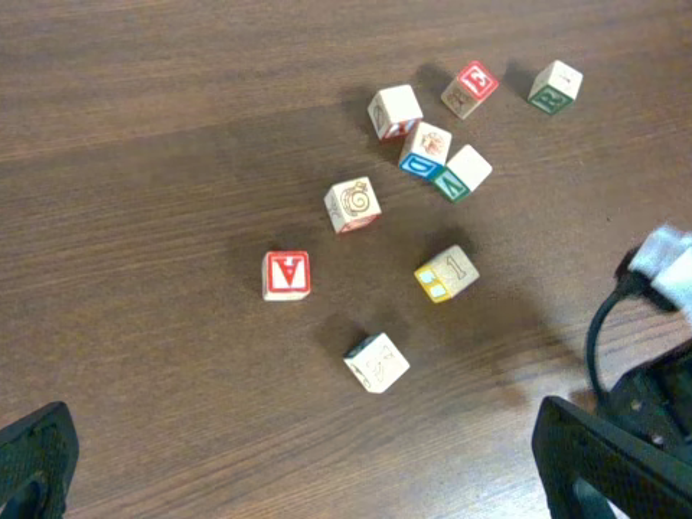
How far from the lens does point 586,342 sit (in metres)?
0.413

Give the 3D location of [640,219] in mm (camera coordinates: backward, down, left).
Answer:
(-465, -38, -279)

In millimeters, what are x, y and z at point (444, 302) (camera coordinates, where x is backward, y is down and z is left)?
(-388, 34, -79)

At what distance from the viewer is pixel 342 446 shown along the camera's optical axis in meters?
0.336

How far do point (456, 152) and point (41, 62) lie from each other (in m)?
0.351

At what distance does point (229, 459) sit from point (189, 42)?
33.2 centimetres

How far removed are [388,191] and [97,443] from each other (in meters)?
0.287

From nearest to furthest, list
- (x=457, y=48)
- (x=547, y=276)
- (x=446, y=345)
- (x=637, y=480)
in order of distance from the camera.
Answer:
(x=637, y=480), (x=446, y=345), (x=547, y=276), (x=457, y=48)

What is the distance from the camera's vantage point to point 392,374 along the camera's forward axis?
0.329 m

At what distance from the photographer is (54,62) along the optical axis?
348mm

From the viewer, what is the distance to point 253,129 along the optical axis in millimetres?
380

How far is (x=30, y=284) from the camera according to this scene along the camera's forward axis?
30.5cm

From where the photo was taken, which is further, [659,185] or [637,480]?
[659,185]

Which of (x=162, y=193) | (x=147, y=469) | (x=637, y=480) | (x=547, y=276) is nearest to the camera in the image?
(x=637, y=480)

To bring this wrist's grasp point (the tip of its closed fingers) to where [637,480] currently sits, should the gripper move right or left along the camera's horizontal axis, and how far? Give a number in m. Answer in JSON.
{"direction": "right", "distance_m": 0.051}

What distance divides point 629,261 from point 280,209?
24.3 centimetres

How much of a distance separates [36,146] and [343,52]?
267mm

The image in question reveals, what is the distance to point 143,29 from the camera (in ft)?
1.231

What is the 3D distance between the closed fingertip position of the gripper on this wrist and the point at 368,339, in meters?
0.248

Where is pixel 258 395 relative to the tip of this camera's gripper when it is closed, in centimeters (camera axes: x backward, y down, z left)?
(-23.4, 6.3, 5.4)

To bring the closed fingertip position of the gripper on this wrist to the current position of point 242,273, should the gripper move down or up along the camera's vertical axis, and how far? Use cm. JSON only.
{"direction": "up", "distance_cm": 2.4}

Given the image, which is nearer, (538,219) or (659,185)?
(538,219)

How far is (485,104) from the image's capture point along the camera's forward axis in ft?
1.477

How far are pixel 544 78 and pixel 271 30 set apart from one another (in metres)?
0.254

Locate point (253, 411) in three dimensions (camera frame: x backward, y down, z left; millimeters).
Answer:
(-326, 107, 66)

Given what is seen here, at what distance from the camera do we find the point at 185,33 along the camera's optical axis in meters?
0.385

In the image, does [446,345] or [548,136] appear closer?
[446,345]
